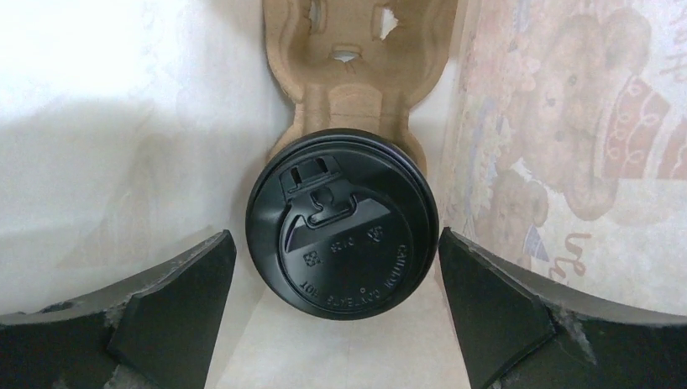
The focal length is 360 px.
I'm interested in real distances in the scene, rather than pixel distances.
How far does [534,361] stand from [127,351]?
86mm

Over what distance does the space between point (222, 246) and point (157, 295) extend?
47 millimetres

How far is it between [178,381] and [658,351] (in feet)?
0.340

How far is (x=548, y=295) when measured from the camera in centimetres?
8.1

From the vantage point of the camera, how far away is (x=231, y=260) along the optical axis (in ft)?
0.469

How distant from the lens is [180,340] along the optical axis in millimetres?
97

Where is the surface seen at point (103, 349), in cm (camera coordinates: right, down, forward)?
(-4.5, 2.9, 6.6)

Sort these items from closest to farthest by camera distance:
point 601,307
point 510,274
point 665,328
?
point 665,328 < point 601,307 < point 510,274

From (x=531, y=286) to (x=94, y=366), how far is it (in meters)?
0.094

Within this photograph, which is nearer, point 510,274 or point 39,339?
point 39,339

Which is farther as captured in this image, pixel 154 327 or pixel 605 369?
pixel 154 327

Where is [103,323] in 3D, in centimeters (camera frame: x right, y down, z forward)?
(-4.5, 2.4, 6.6)

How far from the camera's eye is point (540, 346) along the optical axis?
0.075 meters

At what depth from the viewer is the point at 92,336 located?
0.207ft

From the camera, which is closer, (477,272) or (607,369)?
(607,369)

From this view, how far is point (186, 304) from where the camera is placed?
0.334 feet

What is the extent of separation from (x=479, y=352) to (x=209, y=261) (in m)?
0.089

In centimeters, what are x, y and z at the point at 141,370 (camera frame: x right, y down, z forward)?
(-4.5, 3.9, 7.9)

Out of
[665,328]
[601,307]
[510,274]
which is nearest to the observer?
[665,328]

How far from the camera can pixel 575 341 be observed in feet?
0.209

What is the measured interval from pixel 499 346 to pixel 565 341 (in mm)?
30

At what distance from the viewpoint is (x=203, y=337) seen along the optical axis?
4.49 inches

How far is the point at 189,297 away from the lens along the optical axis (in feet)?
0.340
